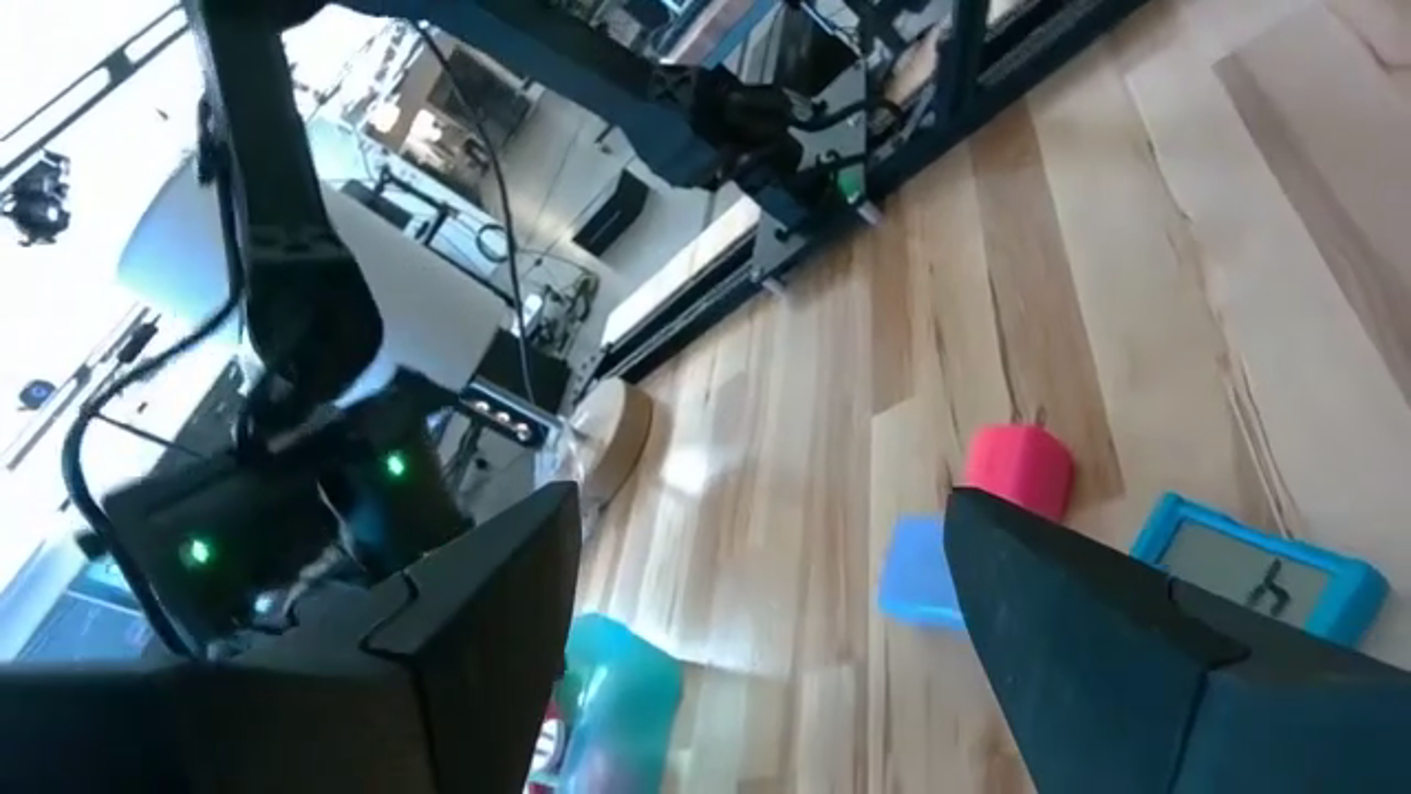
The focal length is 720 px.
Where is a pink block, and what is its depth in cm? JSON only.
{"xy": [1015, 468], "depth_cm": 29.0}
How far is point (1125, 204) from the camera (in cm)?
35.3
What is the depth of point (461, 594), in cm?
7.0
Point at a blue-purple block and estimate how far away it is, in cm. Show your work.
Location: (913, 570)
Edge pixels: (921, 514), (921, 627)
Size in the image = 627 - 514 = 113 px
Physical size ≈ 4.9 cm
Distance = focal length * physical size / size in the image = 720 * 4.9 / 113 = 31.2 cm
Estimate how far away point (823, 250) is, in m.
0.58
